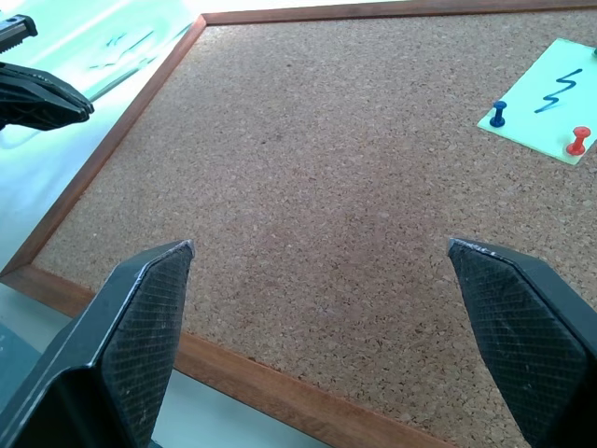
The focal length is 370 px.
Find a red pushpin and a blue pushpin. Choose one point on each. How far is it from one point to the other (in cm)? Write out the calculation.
Red pushpin: at (578, 143), depth ≈ 17.5 cm
Blue pushpin: at (498, 114), depth ≈ 19.7 cm
Offset across the image ≈ 3.4 cm
Depth offset = 19.7 - 17.5 = 2.2 cm
Total distance = √(offset across the image² + depth offset²) = √(3.4² + 2.2²) = 4.0 cm
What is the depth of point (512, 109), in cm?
20.3
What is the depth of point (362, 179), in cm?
21.1
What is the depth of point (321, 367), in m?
0.165
